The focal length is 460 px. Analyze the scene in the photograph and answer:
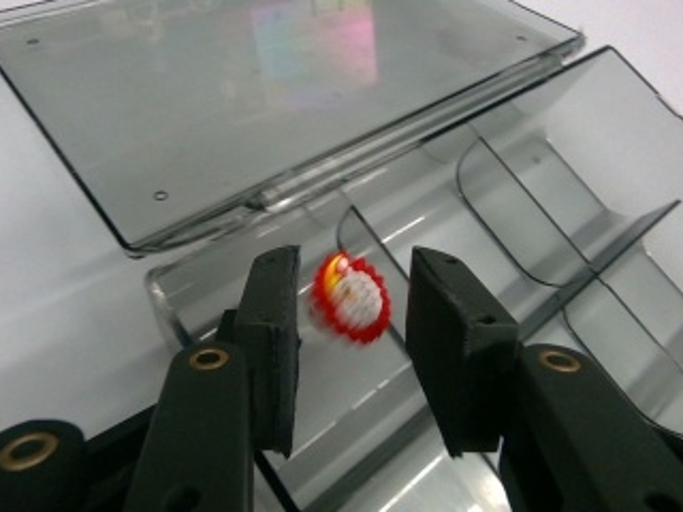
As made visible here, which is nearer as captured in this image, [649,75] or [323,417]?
[323,417]

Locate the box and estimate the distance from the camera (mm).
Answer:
[607,161], 202 mm

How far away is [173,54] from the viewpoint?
15.8cm

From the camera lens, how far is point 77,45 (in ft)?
0.498

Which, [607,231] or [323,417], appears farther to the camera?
[607,231]

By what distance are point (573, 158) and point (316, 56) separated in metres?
0.118

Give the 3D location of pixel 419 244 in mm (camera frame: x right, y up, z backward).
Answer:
(27, 4, -165)

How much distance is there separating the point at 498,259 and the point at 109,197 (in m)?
0.132

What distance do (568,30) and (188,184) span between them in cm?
15.4

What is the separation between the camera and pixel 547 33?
0.580ft

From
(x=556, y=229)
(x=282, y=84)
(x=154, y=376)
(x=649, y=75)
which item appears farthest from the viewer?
(x=649, y=75)

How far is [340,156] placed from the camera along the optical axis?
0.119 meters

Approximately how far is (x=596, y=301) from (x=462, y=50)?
0.349 feet

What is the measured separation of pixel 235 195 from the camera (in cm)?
10.7

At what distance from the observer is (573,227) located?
7.58 inches

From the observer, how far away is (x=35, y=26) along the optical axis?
6.03 inches

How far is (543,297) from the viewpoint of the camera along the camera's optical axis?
0.564 feet

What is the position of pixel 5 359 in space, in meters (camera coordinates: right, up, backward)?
(-0.088, -0.027, -0.114)
